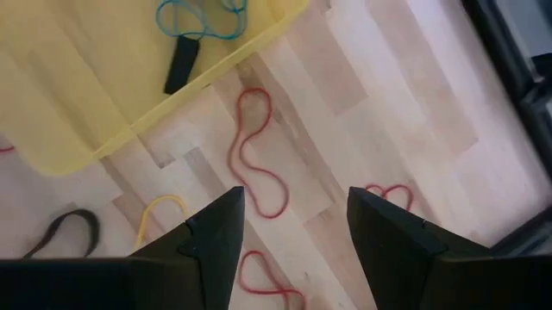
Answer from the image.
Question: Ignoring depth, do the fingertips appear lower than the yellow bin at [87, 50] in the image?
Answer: yes

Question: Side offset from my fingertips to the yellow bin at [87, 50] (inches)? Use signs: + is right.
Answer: -7.3

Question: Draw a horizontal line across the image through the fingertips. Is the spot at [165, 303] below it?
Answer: yes

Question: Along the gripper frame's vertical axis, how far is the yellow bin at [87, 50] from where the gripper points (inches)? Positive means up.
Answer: +2.2

